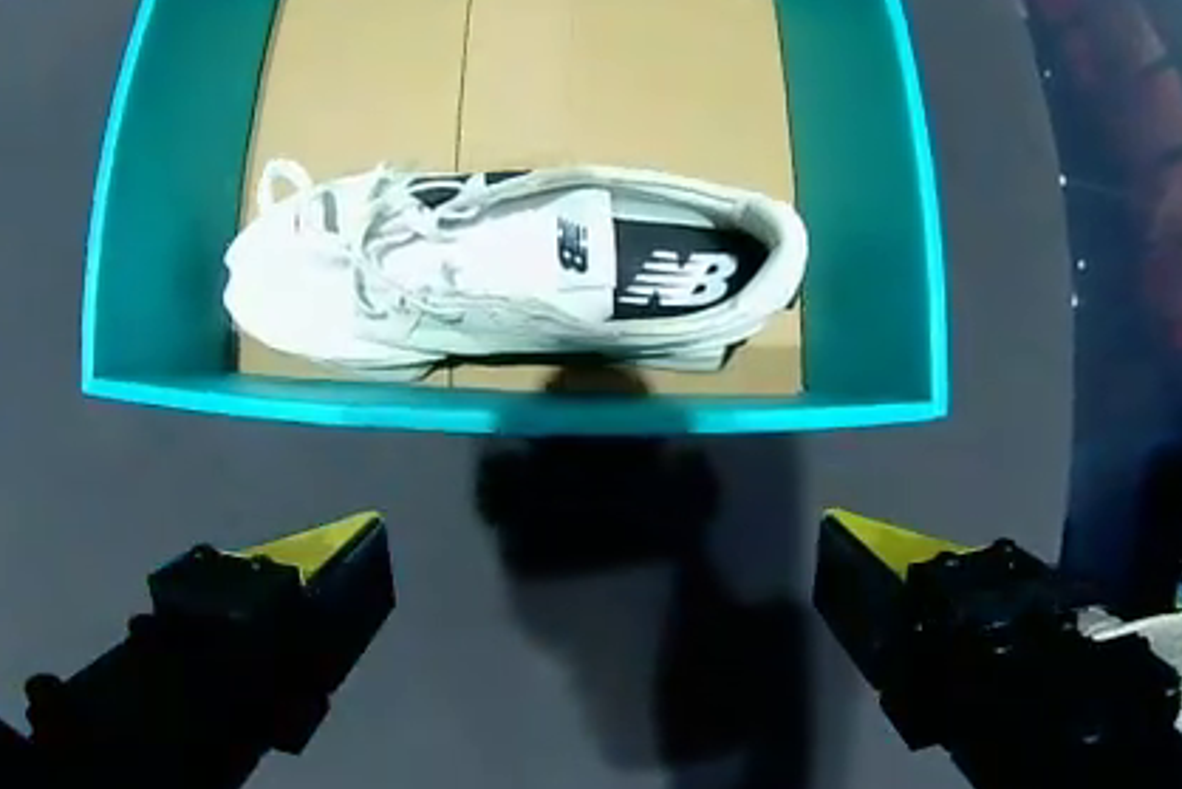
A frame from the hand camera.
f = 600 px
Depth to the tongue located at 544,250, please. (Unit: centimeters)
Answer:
around 24.0 cm
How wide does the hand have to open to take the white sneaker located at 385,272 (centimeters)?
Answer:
around 7.8 cm
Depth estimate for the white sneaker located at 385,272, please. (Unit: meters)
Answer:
around 0.255 m
